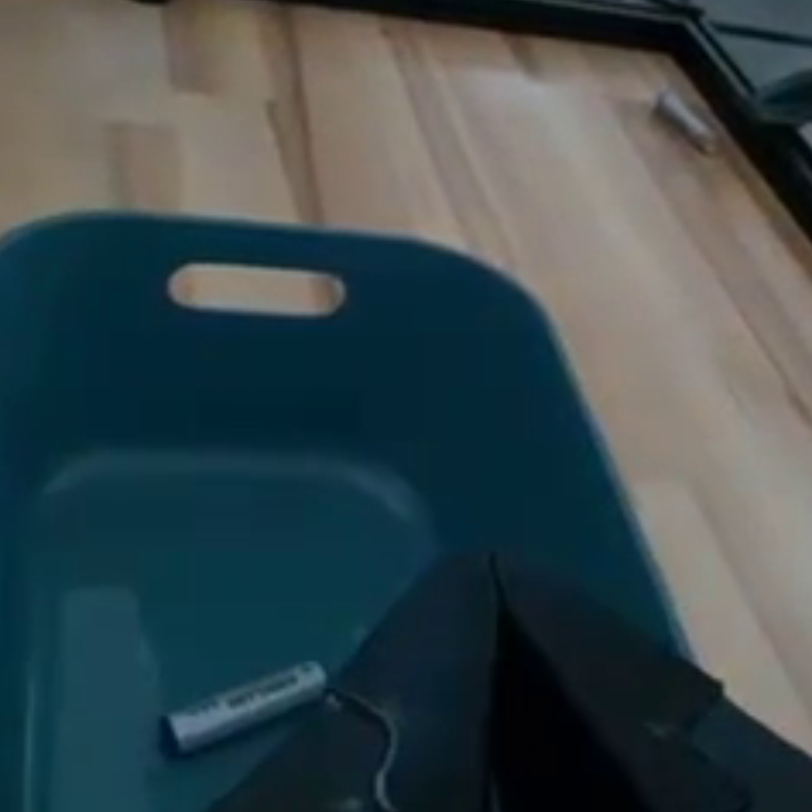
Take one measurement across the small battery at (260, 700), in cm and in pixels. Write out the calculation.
Physical size ≈ 4.3 cm
Opposite edges: (165, 740), (323, 674)
Apparent size = sqrt((323 - 165)^2 + (740 - 674)^2) = 171 px
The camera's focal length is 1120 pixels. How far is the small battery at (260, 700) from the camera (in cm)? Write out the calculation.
Distance = focal length * physical size / apparent size = 1120 * 4.3 / 171 = 28.2 cm
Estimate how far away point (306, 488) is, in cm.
33.2
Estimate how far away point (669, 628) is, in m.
0.23
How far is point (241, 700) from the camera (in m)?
0.27
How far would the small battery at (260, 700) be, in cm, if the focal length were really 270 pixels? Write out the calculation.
Distance = focal length * physical size / apparent size = 270 * 4.3 / 171 = 6.8 cm
